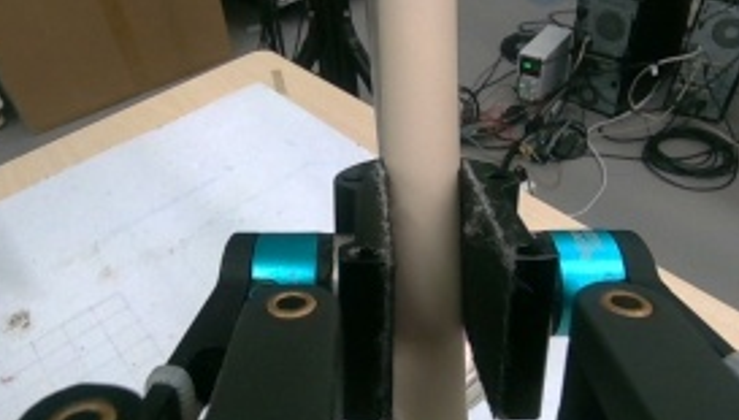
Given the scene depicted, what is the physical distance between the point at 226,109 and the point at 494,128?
3.737 ft

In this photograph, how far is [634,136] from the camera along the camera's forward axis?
159.8 centimetres

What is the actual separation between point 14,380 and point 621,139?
5.014 feet

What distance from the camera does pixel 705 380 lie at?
0.057 meters

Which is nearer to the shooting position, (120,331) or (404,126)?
(404,126)

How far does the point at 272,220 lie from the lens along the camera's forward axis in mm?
525

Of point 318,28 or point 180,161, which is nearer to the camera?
point 180,161

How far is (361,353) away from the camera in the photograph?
0.079m

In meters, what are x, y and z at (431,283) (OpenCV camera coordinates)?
(0.011, 0.013, 0.106)

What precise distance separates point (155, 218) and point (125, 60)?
1.571m

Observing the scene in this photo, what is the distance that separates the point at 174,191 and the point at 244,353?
0.537 m

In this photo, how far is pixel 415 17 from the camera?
96mm

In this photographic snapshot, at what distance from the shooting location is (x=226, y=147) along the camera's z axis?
614 mm

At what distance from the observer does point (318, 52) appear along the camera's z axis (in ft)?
5.112

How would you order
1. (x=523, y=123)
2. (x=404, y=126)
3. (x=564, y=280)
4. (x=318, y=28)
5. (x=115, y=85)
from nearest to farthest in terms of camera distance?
(x=564, y=280), (x=404, y=126), (x=318, y=28), (x=523, y=123), (x=115, y=85)

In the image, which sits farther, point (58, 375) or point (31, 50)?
point (31, 50)

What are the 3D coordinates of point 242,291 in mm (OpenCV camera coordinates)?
(-17, 11, 81)

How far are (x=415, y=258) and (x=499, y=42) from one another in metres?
2.103

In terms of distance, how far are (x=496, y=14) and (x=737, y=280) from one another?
1.365 metres

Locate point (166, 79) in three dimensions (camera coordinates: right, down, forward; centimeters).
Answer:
(-70.9, -45.4, 202.3)

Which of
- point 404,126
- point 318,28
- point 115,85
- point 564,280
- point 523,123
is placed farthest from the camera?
point 115,85

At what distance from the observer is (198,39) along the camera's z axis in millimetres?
2009

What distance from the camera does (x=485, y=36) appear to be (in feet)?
6.891
